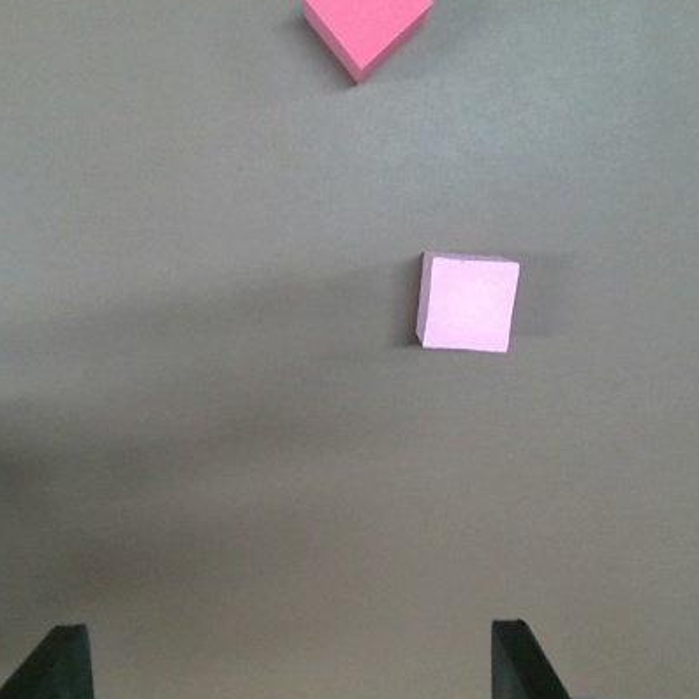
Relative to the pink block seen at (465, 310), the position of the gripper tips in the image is lower.
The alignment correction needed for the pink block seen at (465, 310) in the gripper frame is 10.0cm to the right and 7.3cm up.
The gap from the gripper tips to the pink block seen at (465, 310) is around 33.6cm.
